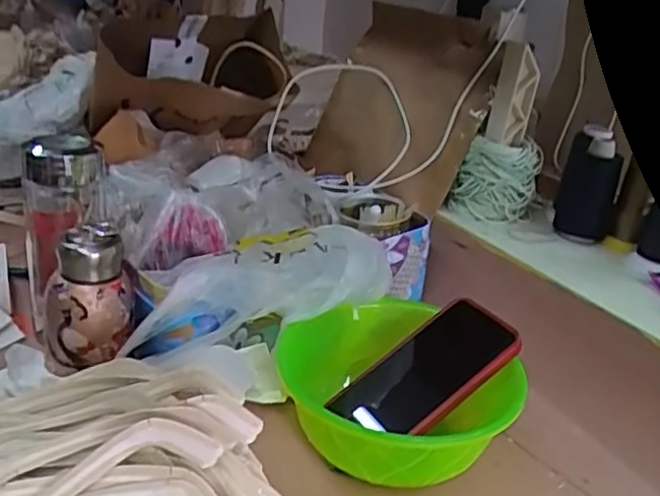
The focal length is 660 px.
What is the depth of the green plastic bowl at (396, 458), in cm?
52.8
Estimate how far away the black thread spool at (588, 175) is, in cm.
74.2
